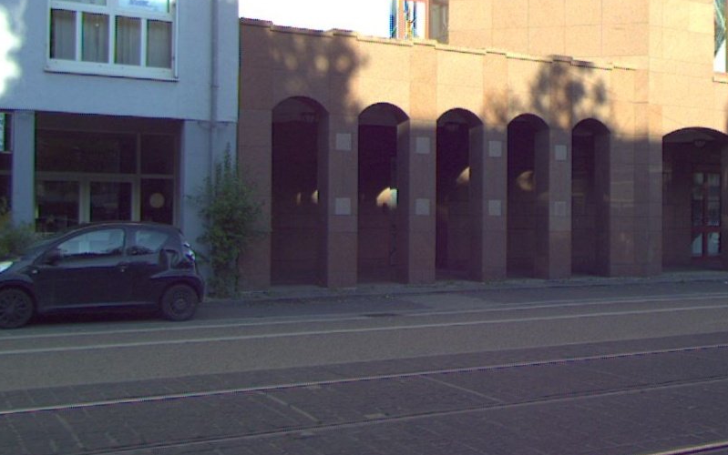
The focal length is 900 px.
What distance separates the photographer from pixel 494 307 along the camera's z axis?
54.2 ft

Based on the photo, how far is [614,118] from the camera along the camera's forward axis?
20.8m

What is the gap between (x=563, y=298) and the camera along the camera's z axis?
17906mm

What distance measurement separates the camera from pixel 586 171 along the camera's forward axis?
24.3 m

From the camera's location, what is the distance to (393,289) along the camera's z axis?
18.2 metres

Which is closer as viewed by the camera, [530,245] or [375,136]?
[530,245]

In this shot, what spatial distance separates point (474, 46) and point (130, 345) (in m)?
12.7

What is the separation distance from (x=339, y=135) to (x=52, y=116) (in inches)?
206

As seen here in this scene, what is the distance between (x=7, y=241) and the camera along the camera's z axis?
49.2 feet

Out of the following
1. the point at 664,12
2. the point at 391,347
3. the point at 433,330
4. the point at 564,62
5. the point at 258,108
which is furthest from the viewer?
the point at 664,12

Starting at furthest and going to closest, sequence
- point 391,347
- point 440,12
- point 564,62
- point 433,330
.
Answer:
point 440,12 → point 564,62 → point 433,330 → point 391,347

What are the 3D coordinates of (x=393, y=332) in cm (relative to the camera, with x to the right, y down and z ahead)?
(44, 146, 1304)

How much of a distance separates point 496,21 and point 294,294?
347 inches

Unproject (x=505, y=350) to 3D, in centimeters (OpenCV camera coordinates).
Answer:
(173, 142, 1078)

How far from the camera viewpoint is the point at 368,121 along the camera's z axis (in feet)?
65.2

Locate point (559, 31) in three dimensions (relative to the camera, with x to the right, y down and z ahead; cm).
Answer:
(481, -461, 2143)

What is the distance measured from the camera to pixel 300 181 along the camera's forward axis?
2197 cm

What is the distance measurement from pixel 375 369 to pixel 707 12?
649 inches

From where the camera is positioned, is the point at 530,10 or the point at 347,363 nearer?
the point at 347,363

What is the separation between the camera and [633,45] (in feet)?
68.7

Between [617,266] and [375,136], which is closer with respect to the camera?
[617,266]

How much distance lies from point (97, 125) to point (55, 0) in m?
2.15

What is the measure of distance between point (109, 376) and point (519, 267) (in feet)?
50.0
